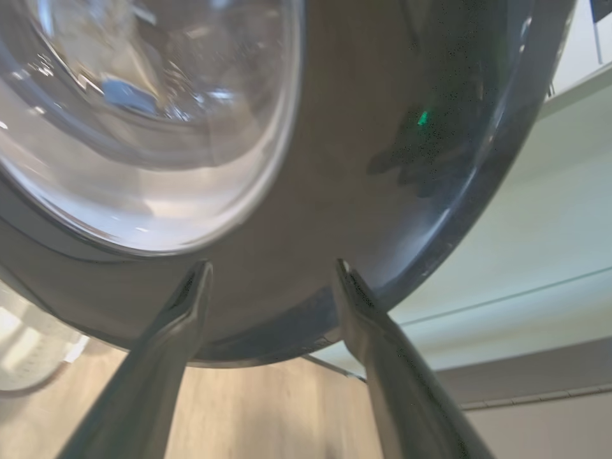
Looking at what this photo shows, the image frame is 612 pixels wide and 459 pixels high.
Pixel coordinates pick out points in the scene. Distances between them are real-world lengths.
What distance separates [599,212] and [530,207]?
0.098m

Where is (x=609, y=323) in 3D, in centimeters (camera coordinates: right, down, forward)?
(65.4, 20.3, 71.0)

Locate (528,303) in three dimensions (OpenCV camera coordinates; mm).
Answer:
(414, 138, 620)

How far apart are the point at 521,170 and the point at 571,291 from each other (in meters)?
0.388

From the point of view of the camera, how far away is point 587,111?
0.945ft

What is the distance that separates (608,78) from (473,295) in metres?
0.406

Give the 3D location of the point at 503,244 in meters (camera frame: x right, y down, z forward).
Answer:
(0.270, 0.021, 0.454)

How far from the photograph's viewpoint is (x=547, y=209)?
39.5 cm

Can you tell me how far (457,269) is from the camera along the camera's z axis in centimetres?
50.6

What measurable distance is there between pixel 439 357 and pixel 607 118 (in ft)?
2.468

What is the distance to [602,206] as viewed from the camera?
398 mm

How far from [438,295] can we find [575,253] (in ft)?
0.678

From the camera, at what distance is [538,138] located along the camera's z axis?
30.7cm

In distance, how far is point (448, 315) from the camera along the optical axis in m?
0.660

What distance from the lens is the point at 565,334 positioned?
29.50 inches

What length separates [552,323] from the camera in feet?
2.310

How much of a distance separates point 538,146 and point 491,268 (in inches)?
9.61

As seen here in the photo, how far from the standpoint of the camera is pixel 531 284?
1.840 ft
